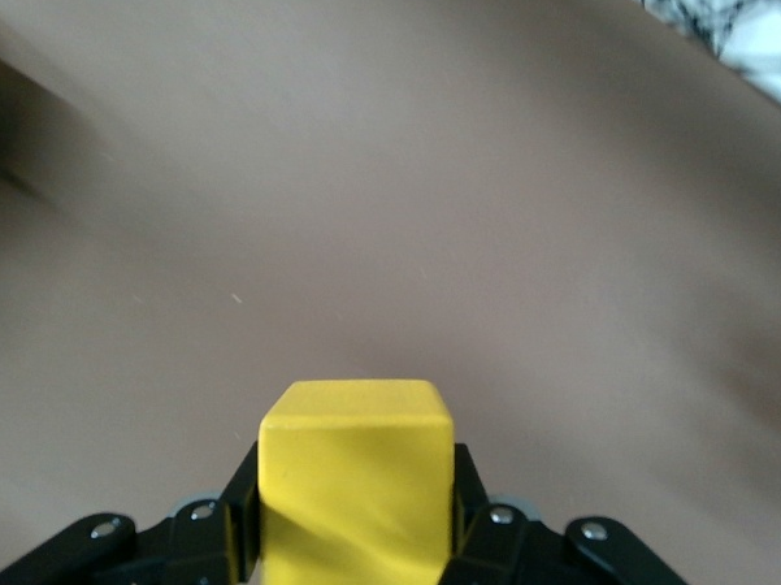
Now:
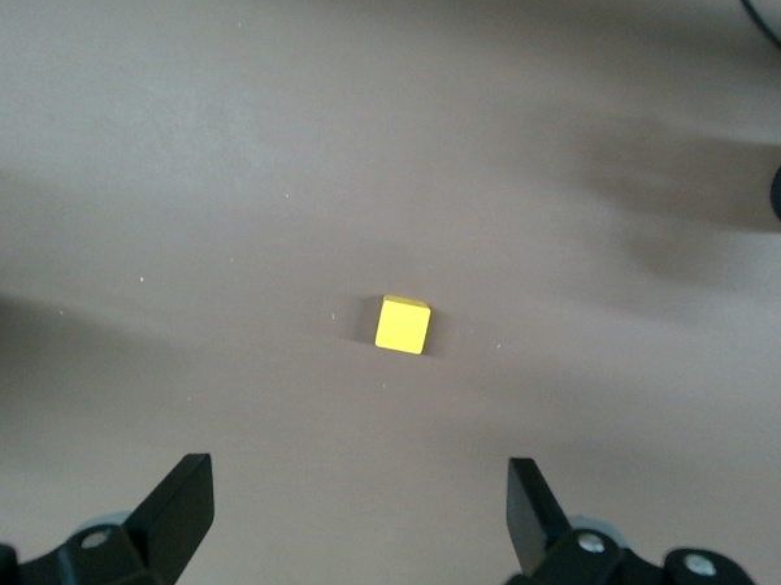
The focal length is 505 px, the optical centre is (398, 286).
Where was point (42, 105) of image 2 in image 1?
[204, 77]
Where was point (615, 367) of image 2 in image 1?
[677, 561]
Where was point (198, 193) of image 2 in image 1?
[333, 232]
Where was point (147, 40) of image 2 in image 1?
[344, 54]
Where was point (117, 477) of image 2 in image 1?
[131, 484]
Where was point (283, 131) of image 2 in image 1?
[449, 205]
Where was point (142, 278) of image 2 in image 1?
[238, 296]
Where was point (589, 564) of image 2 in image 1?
on the gripper
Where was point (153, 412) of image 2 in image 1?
[195, 434]
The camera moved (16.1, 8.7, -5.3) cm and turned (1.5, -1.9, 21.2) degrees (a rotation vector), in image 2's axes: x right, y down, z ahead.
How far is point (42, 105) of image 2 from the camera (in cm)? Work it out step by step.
In image 1: (204, 77)
Lens distortion: small
With the camera's turn undone = (204, 77) rotated by (-1.5, 1.9, -21.2) degrees = (166, 174)
Shift in x = 166 - 42 = 124 px
Pixels from centre = 166 - 398 = -232 px
Depth = (focal length * move right - pixels from centre * move ahead) / shift = (505 * 16.1 - (-232) * (-5.3)) / 124 = (8130.5 - 1229.6) / 124 = 6900.9 / 124 = 55.7 cm
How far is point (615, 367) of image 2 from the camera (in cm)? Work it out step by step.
In image 1: (677, 561)
Lens distortion: small
With the camera's turn undone = (677, 561) rotated by (-1.5, 1.9, -21.2) degrees = (789, 457)
Shift in x = 789 - 615 = 174 px
Pixels from centre = 789 - 398 = 391 px
Depth = (focal length * move right - pixels from centre * move ahead) / shift = (505 * 16.1 - 391 * (-5.3)) / 174 = (8130.5 - (-2072.3)) / 174 = 10202.8 / 174 = 58.6 cm
